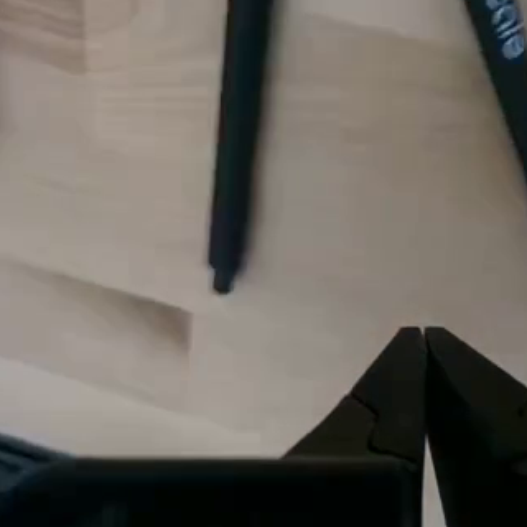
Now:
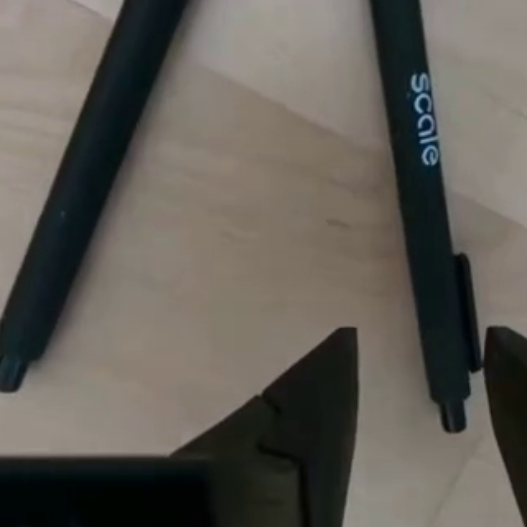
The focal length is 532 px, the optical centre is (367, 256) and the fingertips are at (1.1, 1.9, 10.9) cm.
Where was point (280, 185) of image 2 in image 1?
[394, 102]
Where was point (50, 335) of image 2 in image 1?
[241, 251]
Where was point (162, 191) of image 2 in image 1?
[300, 126]
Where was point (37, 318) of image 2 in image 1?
[230, 239]
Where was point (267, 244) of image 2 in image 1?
[393, 157]
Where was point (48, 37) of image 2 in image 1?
[188, 20]
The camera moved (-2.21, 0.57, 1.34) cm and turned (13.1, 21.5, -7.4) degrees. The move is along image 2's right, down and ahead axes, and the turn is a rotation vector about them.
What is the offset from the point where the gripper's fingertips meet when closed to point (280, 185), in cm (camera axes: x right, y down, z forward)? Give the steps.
Same point in image 1: (394, 102)
Lens distortion: small
Without the rotation = (394, 102) rotated by (-13.1, -21.5, 7.4) degrees = (203, 216)
Shift in x = 203 - 280 = -77 px
Pixels from centre = 203 - 367 = -164 px
Depth = (focal length * move right - pixels from centre * move ahead) / shift = (532 * (-2.21) - (-164) * 1.34) / (-77) = (-1175.72 - (-219.76)) / (-77) = -955.96 / (-77) = 12.4 cm
Right of the camera = (x - centre x) * depth / focal length = (280 - 367) * 12.4 / 532 = -2.0 cm
Down from the camera = (y - centre y) * depth / focal length = (185 - 256) * 12.4 / 532 = -1.7 cm
Offset = (right, down, depth) - fingertips = (-2.0, -1.7, 12.4) - (1.1, 1.9, 10.9) = (-3.1, -3.6, 1.5) cm
Between the fingers? no
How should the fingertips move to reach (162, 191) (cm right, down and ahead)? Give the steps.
Same point in image 1: (300, 126)
Lens distortion: small
Without the rotation = (300, 126) rotated by (-13.1, -21.5, 7.4) degrees = (94, 221)
Shift in x = 94 - 162 = -68 px
Pixels from centre = 94 - 367 = -273 px
Depth = (focal length * move right - pixels from centre * move ahead) / shift = (532 * (-2.21) - (-273) * 1.34) / (-68) = (-1175.72 - (-365.82)) / (-68) = -809.9 / (-68) = 11.9 cm
Right of the camera = (x - centre x) * depth / focal length = (162 - 367) * 11.9 / 532 = -4.6 cm
Down from the camera = (y - centre y) * depth / focal length = (191 - 256) * 11.9 / 532 = -1.5 cm
Offset = (right, down, depth) - fingertips = (-4.6, -1.5, 11.9) - (1.1, 1.9, 10.9) = (-5.7, -3.4, 1.0) cm
Between the fingers? no
